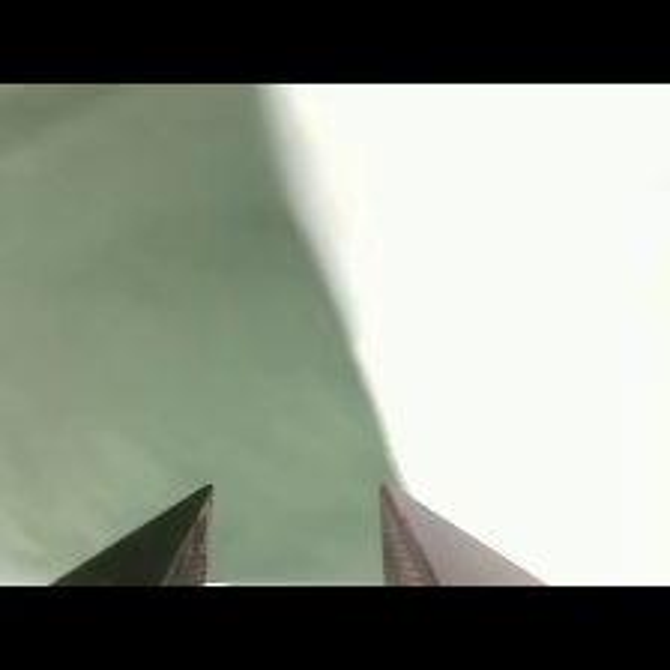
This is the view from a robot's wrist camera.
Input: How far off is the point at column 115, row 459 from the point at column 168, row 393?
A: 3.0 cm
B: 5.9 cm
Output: B
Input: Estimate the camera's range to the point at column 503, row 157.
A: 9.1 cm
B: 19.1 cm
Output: B
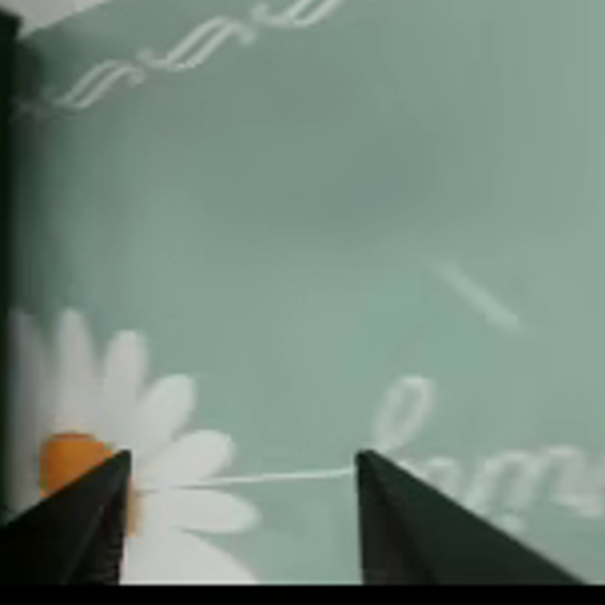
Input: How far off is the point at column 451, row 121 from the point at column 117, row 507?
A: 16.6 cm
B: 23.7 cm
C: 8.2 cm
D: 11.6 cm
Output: D
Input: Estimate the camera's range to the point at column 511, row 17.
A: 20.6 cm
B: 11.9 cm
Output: A
